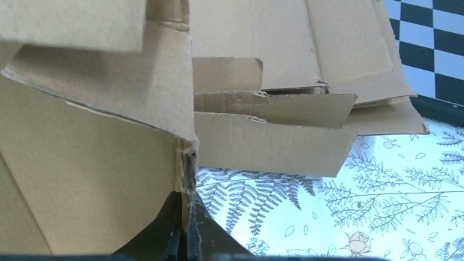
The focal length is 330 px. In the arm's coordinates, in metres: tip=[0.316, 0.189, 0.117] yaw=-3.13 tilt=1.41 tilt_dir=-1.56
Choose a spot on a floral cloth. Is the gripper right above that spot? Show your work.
Floral cloth: pixel (406, 206)
Spot straight below the gripper: (184, 199)
Offset right in the picture ≈ 0.190 m
Offset up in the picture ≈ 0.045 m (measured in the arm's xy plane; from this camera angle, the point appears below the landing spot)
Picture right, in the arm's axes = (cos(yaw), sin(yaw)) = (cos(-3.13), sin(-3.13)) = (-1.000, -0.012)
Picture up, in the arm's axes = (-sin(yaw), cos(yaw)) = (0.012, -1.000)
Move = offset right × picture right + offset up × picture up = 0.190 × (-1.000, -0.012) + 0.045 × (0.012, -1.000) = (-0.189, -0.047) m
Target = tip + move = (0.316, 0.189) + (-0.189, -0.047) = (0.127, 0.142) m
Length of the move = √((-0.189)² + (-0.047)²) = 0.195 m
Lined up (within 0.02 m)? 0.195 ≥ 0.02, so no
